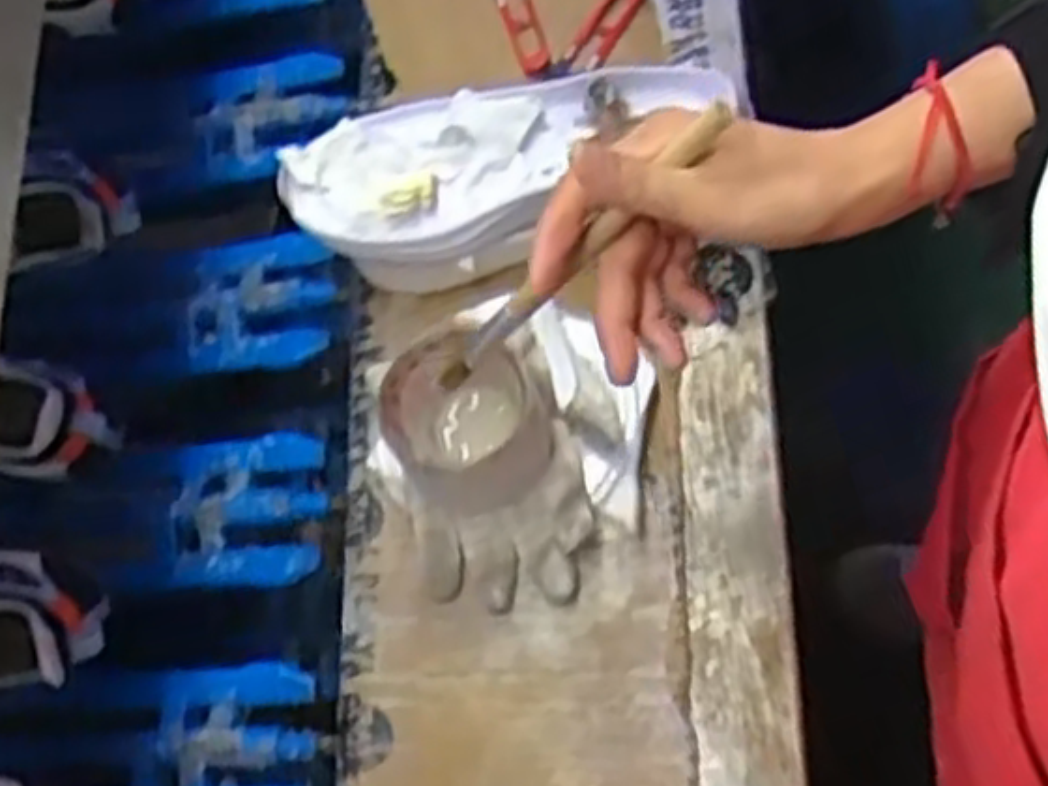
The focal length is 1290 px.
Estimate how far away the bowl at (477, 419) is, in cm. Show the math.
Endpoints: (463, 321), (463, 519)
True size ~ 10.5 cm
Apparent size = 519 - 321 = 198 px
Distance from the camera = focal length * true size / apparent size = 1290 * 10.5 / 198 = 68.4 cm
